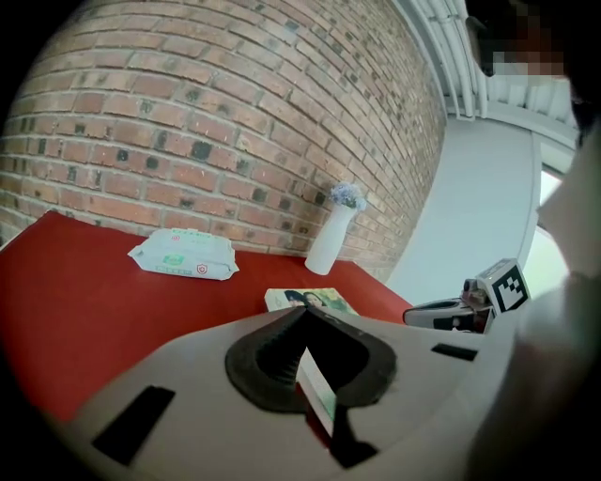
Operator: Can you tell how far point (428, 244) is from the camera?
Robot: Roughly 44.8 inches
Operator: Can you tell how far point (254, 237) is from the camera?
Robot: Roughly 16.4 inches
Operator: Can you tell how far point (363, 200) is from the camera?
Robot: Roughly 15.6 inches
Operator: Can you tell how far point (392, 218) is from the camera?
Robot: Roughly 33.1 inches
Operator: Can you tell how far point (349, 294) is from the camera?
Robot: Roughly 16.1 inches
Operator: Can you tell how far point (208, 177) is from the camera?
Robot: Roughly 11.1 inches
